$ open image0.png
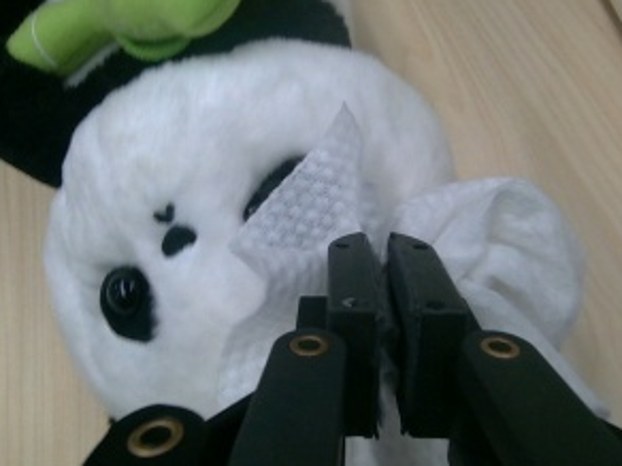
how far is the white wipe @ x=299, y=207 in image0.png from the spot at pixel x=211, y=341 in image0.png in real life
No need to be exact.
about 40 millimetres

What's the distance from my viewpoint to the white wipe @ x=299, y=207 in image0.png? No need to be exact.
about 112 millimetres

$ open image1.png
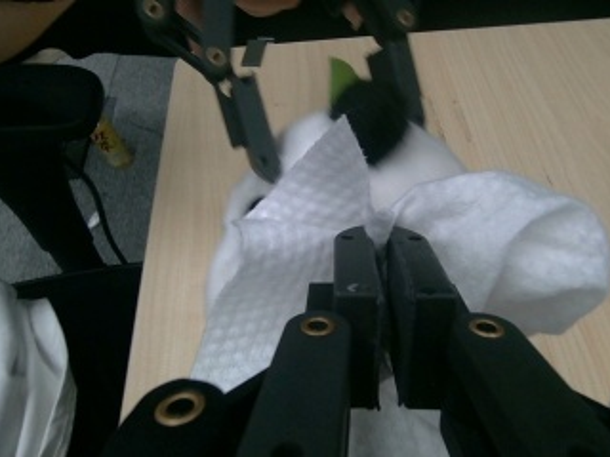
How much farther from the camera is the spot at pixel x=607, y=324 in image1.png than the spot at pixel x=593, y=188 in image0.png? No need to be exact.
77 millimetres

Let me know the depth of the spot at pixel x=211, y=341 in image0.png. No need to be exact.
about 116 millimetres

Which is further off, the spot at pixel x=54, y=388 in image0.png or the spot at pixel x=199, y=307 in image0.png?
the spot at pixel x=54, y=388 in image0.png

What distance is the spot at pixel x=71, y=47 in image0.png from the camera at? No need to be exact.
about 146 millimetres

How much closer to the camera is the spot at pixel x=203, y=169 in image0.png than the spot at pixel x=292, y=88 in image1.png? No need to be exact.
300 millimetres

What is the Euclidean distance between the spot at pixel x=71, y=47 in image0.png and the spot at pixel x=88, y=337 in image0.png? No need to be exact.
about 90 millimetres

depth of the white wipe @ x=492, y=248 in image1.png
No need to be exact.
about 106 millimetres

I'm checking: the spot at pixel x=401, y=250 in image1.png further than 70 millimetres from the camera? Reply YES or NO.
YES

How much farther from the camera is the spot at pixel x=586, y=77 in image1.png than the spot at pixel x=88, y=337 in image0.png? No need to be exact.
265 millimetres

